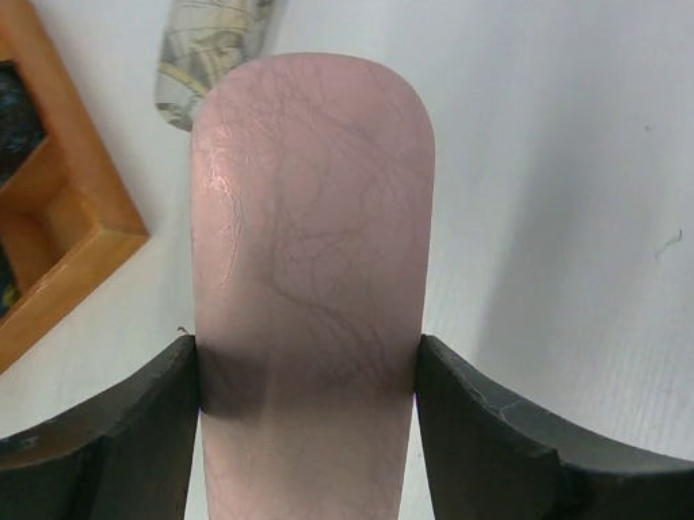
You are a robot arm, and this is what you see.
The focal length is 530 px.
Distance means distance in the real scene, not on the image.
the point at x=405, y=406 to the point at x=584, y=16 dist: 24.5 cm
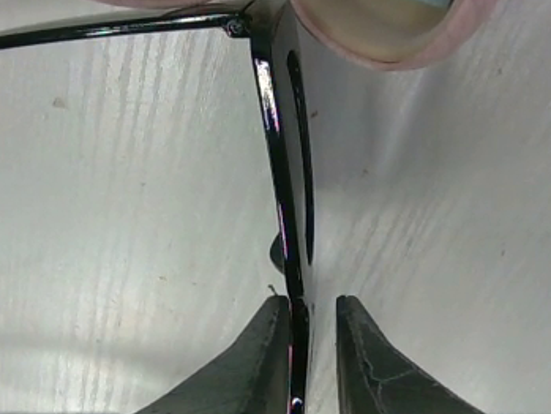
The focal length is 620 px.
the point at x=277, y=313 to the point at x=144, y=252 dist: 7.4 cm
